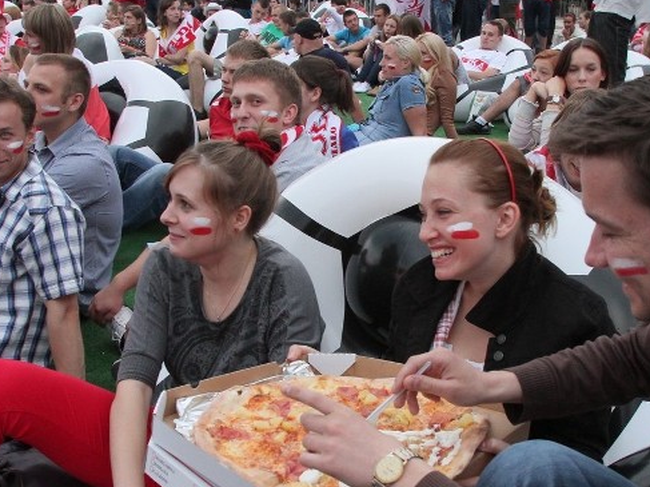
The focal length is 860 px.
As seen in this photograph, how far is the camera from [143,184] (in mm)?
5403

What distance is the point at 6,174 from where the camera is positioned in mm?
3037

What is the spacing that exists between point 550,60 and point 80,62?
361 centimetres

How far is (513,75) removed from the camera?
9.50 meters

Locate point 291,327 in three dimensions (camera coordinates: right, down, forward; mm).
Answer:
(-93, 237, 2421)

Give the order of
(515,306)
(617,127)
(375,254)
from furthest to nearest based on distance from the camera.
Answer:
(375,254) > (515,306) > (617,127)

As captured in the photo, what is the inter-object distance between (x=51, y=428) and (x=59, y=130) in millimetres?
1901

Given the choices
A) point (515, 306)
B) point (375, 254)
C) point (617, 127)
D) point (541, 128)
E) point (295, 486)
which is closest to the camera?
point (617, 127)

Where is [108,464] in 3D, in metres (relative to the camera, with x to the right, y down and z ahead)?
(-0.63, 0.65, 2.52)

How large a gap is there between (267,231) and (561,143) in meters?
1.72

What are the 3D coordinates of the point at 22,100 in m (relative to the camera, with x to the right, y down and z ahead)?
(-1.08, -0.51, 3.15)

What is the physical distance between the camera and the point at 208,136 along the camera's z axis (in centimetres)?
643

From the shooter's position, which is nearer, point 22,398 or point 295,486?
point 295,486

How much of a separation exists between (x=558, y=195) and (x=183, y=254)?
1256mm

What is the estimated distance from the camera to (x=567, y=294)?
7.12 feet

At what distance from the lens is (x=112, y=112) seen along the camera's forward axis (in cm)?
619

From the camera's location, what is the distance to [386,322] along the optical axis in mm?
2896

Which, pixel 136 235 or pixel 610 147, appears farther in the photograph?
pixel 136 235

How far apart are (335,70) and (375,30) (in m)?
7.34

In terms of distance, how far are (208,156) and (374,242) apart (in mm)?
687

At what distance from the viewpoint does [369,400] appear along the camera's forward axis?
1.87 metres

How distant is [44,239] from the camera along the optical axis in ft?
9.68

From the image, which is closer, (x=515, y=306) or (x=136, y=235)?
(x=515, y=306)
